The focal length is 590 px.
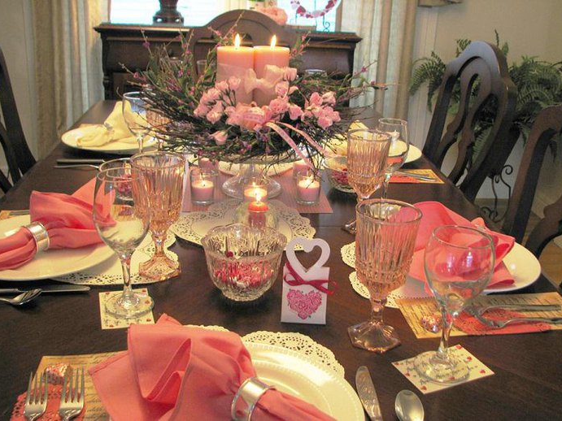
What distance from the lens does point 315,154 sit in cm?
129

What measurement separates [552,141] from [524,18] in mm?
826

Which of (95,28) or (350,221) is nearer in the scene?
(350,221)

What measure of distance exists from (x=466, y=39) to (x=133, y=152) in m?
2.50

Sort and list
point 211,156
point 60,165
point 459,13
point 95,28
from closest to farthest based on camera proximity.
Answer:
point 211,156, point 60,165, point 95,28, point 459,13

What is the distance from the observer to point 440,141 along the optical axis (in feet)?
6.67

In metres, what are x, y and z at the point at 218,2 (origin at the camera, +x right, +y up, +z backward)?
(-0.35, 1.17, -3.30)

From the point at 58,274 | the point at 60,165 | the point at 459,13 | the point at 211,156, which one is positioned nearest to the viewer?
the point at 58,274

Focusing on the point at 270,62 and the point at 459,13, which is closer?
the point at 270,62

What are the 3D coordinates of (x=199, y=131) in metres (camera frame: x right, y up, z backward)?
(-0.17, 0.16, -1.20)

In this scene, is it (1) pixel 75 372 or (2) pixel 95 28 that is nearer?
(1) pixel 75 372

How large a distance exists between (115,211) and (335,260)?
1.38 feet

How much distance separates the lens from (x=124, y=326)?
0.85 metres

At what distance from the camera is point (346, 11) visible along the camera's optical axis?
337cm

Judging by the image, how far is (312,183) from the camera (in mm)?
1344

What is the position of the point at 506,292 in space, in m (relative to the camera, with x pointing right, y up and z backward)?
(0.37, -0.14, -0.98)

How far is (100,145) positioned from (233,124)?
72 centimetres

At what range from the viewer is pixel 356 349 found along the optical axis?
0.82 metres

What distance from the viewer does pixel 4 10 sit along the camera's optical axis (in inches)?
130

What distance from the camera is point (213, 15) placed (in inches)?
133

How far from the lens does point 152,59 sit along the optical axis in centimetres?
126

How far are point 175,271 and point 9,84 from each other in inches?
51.9

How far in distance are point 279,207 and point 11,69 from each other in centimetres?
275
